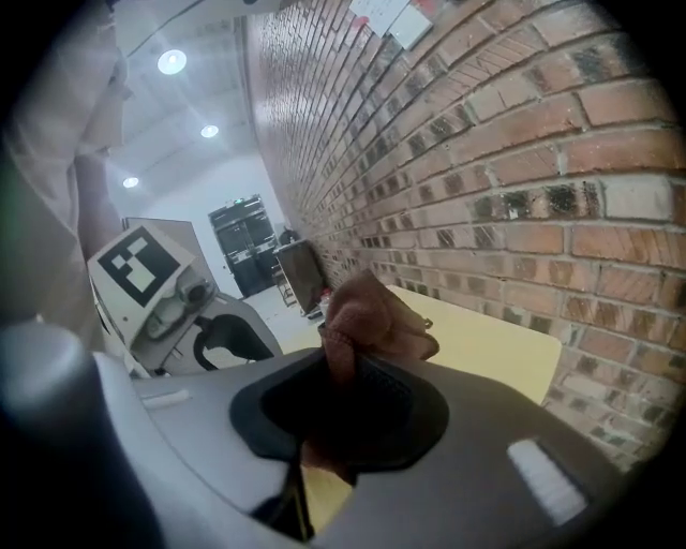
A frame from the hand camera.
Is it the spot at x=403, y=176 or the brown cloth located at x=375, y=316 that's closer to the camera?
The brown cloth located at x=375, y=316
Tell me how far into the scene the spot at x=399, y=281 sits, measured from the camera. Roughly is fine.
Approximately 64 centimeters
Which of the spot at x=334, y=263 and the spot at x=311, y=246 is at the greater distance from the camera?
The spot at x=311, y=246
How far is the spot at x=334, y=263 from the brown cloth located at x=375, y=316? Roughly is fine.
Approximately 137 centimeters
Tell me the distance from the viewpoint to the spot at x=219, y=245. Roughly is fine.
Approximately 450 centimeters
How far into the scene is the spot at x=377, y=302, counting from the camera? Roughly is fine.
Approximately 10 centimeters
